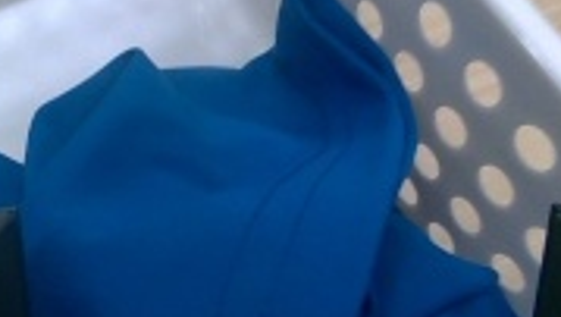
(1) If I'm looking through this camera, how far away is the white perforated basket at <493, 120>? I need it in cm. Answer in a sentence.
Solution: From the viewpoint of this photo, the white perforated basket at <493, 120> is 12.4 centimetres away.
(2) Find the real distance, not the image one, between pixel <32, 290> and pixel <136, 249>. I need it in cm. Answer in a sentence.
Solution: Pixel <136, 249> lies at a distance from pixel <32, 290> of about 1.6 centimetres.
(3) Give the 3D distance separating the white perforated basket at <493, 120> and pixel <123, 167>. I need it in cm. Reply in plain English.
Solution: Straight-line distance, the white perforated basket at <493, 120> to pixel <123, 167>: 6.5 centimetres.
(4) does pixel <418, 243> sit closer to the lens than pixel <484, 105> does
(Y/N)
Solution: Y
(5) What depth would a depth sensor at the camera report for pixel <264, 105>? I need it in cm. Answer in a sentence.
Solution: The photo places pixel <264, 105> at a depth of 14.0 centimetres.
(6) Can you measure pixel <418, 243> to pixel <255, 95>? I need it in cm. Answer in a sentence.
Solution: A string stretched from pixel <418, 243> to pixel <255, 95> would measure 5.6 centimetres.
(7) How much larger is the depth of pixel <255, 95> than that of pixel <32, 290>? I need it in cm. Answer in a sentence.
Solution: In this image, pixel <255, 95> is behind pixel <32, 290> by roughly 5.4 centimetres.
